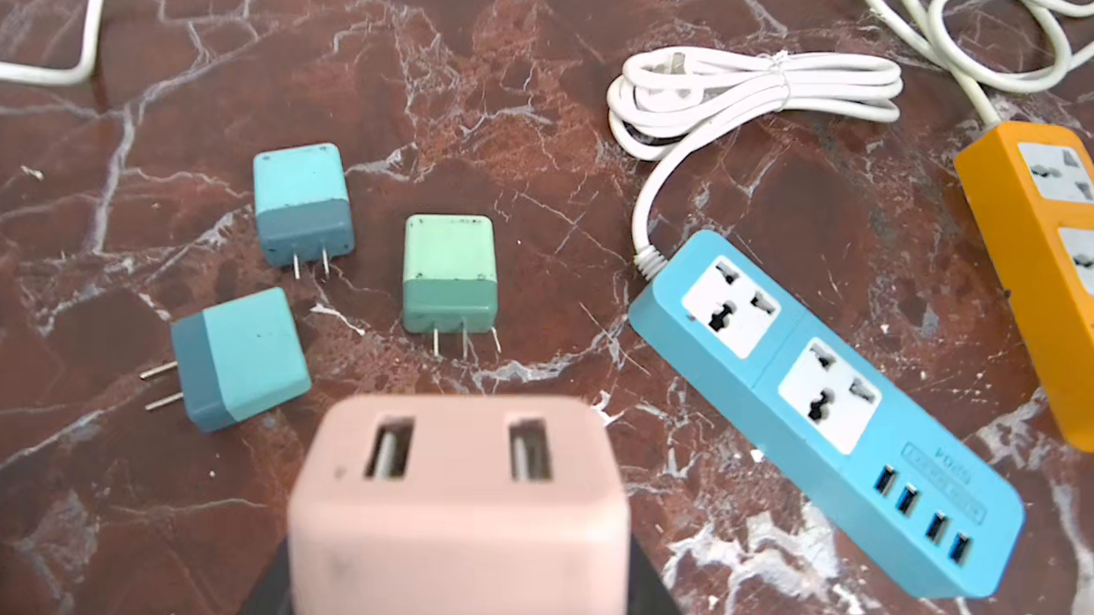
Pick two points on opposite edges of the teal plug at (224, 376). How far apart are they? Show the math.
Real size ≈ 4.4 cm
Edges: (202, 311), (239, 421)
Size in pixels = sqrt((239 - 202)^2 + (421 - 311)^2) = 116 px
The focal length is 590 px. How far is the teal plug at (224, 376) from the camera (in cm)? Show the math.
Depth = focal length * real size / size in pixels = 590 * 4.4 / 116 = 22.4 cm
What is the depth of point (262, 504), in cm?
23.6
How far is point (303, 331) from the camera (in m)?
0.270
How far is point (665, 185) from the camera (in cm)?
32.7
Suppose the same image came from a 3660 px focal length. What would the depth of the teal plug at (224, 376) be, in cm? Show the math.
Depth = focal length * real size / size in pixels = 3660 * 4.4 / 116 = 138.8 cm
